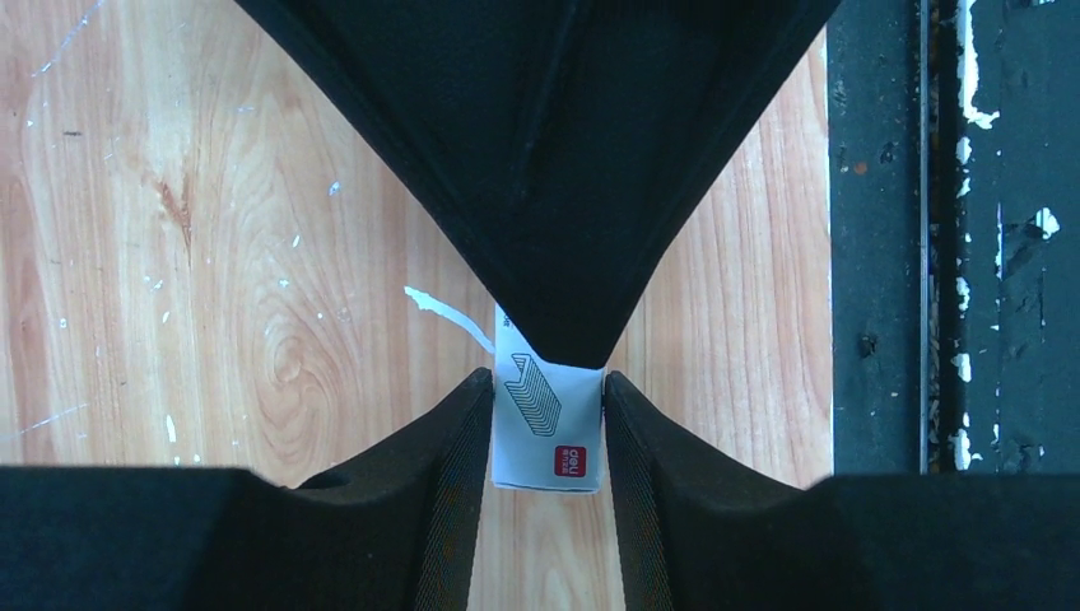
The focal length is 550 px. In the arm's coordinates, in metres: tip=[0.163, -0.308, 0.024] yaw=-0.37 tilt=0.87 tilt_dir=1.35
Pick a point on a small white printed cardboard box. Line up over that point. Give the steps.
Small white printed cardboard box: pixel (545, 419)
Going straight down, the gripper lands at: (547, 379)
Offset right in the image ≈ 0.000 m
Offset up in the image ≈ -0.010 m
Image right, in the arm's axes = (cos(yaw), sin(yaw)) = (cos(-0.37), sin(-0.37)) = (0.932, -0.362)
Image up, in the arm's axes = (-sin(yaw), cos(yaw)) = (0.362, 0.932)
Move = offset right * image right + offset up * image up = 0.000 * (0.932, -0.362) + (-0.010) * (0.362, 0.932) = (-0.004, -0.009) m
Target = tip + move = (0.163, -0.308) + (-0.004, -0.009) = (0.159, -0.317) m
Distance to move = sqrt((-0.004)^2 + (-0.009)^2) = 0.010 m
Lined up before the move (within 0.02 m)? 0.010 < 0.02, so yes
